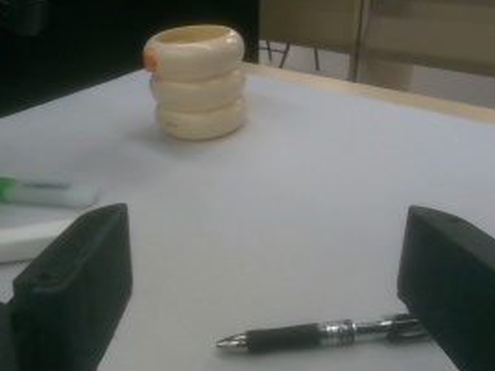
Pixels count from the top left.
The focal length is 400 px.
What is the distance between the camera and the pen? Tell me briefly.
212 millimeters.
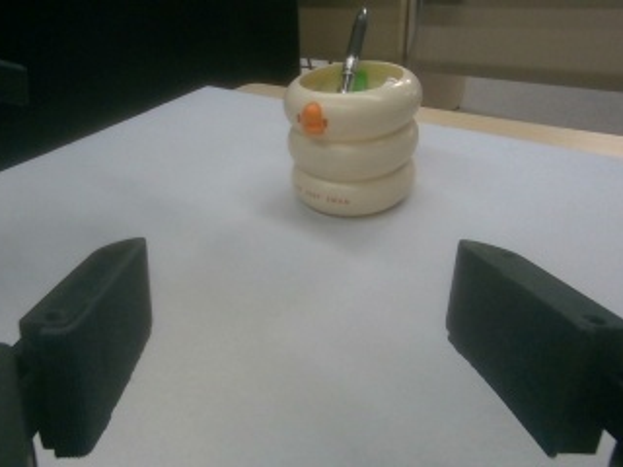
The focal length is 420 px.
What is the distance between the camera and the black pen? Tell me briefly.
350 millimeters.
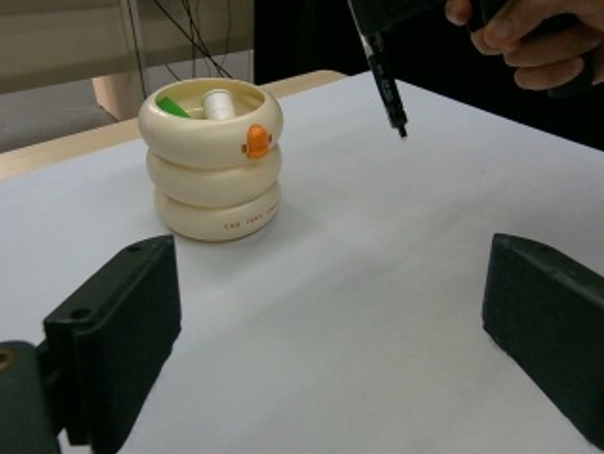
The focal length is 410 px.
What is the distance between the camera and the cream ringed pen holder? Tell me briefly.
271 millimeters.
